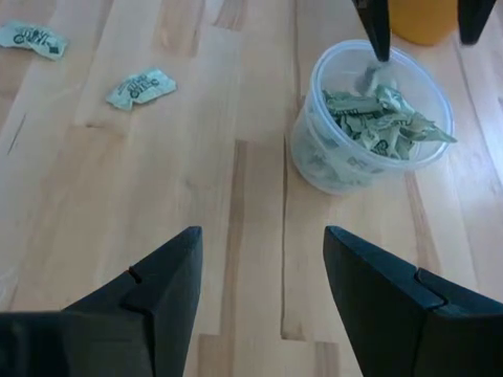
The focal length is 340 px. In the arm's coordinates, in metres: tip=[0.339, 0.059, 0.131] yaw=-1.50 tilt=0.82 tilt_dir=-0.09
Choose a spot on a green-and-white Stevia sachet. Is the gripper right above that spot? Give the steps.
Green-and-white Stevia sachet: at (18, 35)
Going straight down, the gripper lands at: (219, 301)
Offset right in the picture: about -0.176 m
Offset up in the picture: about 0.205 m
Picture right, in the arm's axes = (cos(yaw), sin(yaw)) = (cos(-1.50), sin(-1.50)) = (0.071, -0.997)
Picture up, in the arm's axes = (-sin(yaw), cos(yaw)) = (0.997, 0.071)
Move = offset right * picture right + offset up * picture up = -0.176 * (0.071, -0.997) + 0.205 * (0.997, 0.071) = (0.192, 0.190) m
Goal = tip + move = (0.339, 0.059) + (0.192, 0.190) = (0.531, 0.249) m
Length of the move = sqrt(0.192^2 + 0.190^2) = 0.270 m
Lined up (within 0.02 m)? 0.270 >= 0.02, so no
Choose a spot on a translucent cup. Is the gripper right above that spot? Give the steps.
Translucent cup: at (340, 167)
Going straight down, the gripper lands at: (219, 301)
Offset right in the picture: about 0.076 m
Offset up in the picture: about 0.085 m
Picture right, in the arm's axes = (cos(yaw), sin(yaw)) = (cos(-1.50), sin(-1.50)) = (0.071, -0.997)
Picture up, in the arm's axes = (-sin(yaw), cos(yaw)) = (0.997, 0.071)
Move = offset right * picture right + offset up * picture up = 0.076 * (0.071, -0.997) + 0.085 * (0.997, 0.071) = (0.090, -0.070) m
Goal = tip + move = (0.339, 0.059) + (0.090, -0.070) = (0.429, -0.011) m
Length of the move = sqrt(0.090^2 + (-0.070)^2) = 0.114 m
Lined up (within 0.02 m)? 0.114 >= 0.02, so no
